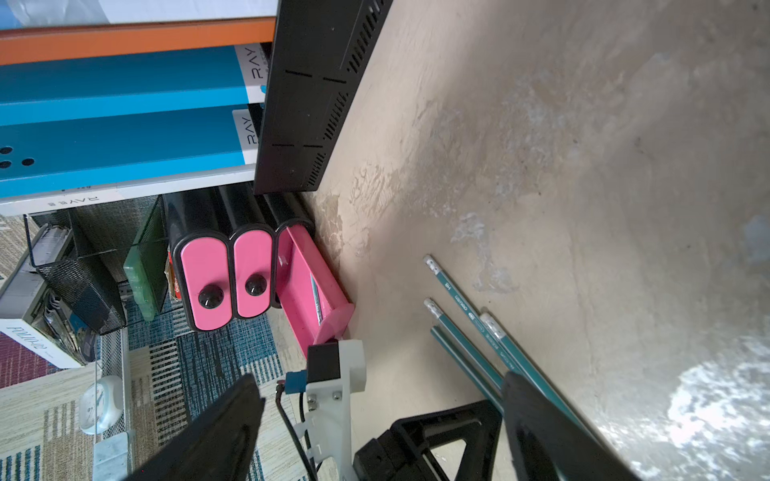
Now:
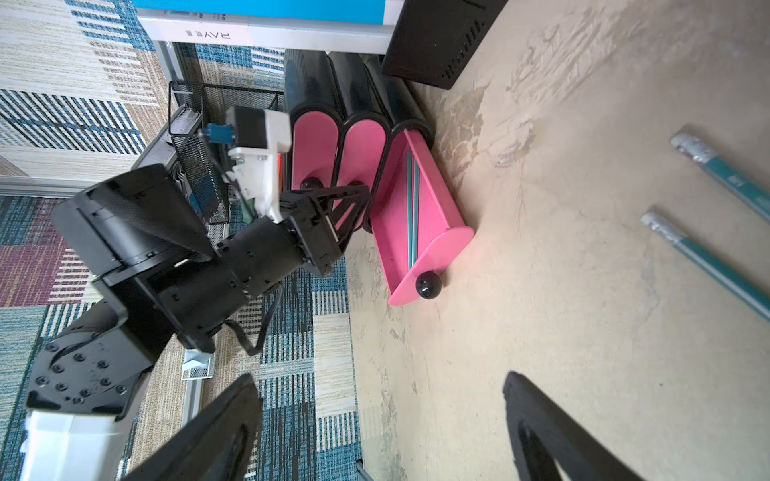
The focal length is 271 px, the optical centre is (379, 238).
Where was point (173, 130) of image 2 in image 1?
[37, 257]
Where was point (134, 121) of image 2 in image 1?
out of view
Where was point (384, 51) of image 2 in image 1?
[253, 179]
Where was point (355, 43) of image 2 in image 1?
[226, 179]
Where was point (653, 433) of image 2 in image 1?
hidden
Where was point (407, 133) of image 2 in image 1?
[289, 230]
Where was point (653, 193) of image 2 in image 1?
[427, 286]
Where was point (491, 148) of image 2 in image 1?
[350, 241]
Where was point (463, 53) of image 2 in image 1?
[317, 170]
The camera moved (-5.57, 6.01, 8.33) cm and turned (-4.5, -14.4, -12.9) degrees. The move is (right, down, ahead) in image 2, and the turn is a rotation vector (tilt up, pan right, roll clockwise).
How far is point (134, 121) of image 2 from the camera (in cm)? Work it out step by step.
In image 1: out of view, so can't triangulate
Depth ~ 60.4 cm
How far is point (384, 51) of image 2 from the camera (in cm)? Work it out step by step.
In image 1: (253, 179)
Lens distortion: small, but non-square pixels can throw off triangulation
Depth ~ 28.7 cm
